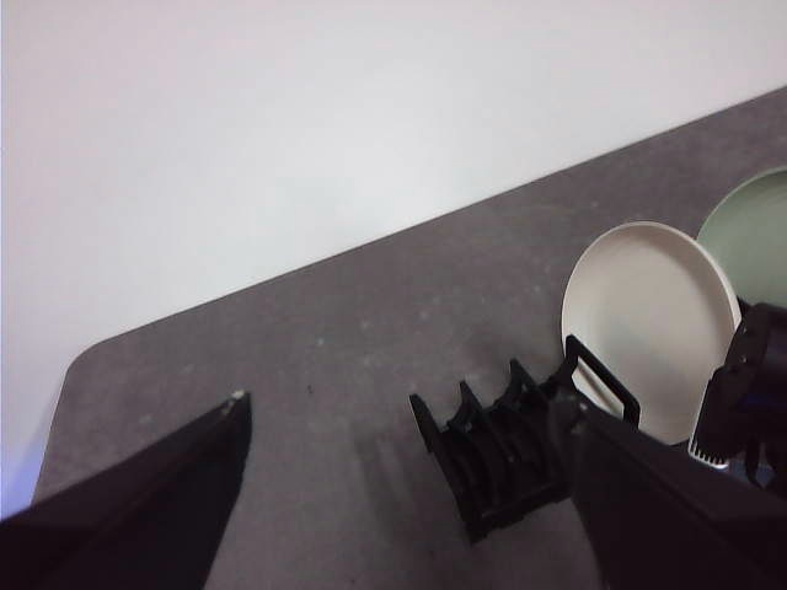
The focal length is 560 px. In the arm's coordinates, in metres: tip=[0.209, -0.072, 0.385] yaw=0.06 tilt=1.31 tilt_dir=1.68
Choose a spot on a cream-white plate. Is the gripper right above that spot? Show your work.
Cream-white plate: at (646, 320)
Spot straight below the gripper: below the image
Error right in the image ≈ 0.173 m
Error up in the image ≈ 0.312 m
Image right, in the arm's axes = (cos(yaw), sin(yaw)) = (cos(0.06), sin(0.06)) = (0.998, 0.060)
Image up, in the arm's axes = (-sin(yaw), cos(yaw)) = (-0.060, 0.998)
Move = error right × image right + error up × image up = 0.173 × (0.998, 0.060) + 0.312 × (-0.060, 0.998) = (0.154, 0.322) m
New position = tip + move = (0.209, -0.072) + (0.154, 0.322) = (0.363, 0.250) m
Length of the move = √(0.154² + 0.322²) = 0.357 m
Lined up (within 0.02 m)? 0.357 ≥ 0.02, so no
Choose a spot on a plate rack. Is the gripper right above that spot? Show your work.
Plate rack: at (498, 449)
Spot straight below the gripper: below the image
Error right in the image ≈ 0.019 m
Error up in the image ≈ 0.255 m
Image right, in the arm's axes = (cos(yaw), sin(yaw)) = (cos(0.06), sin(0.06)) = (0.998, 0.060)
Image up, in the arm's axes = (-sin(yaw), cos(yaw)) = (-0.060, 0.998)
Move = error right × image right + error up × image up = 0.019 × (0.998, 0.060) + 0.255 × (-0.060, 0.998) = (0.004, 0.256) m
New position = tip + move = (0.209, -0.072) + (0.004, 0.256) = (0.213, 0.184) m
Length of the move = √(0.004² + 0.256²) = 0.256 m
Lined up (within 0.02 m)? 0.256 ≥ 0.02, so no
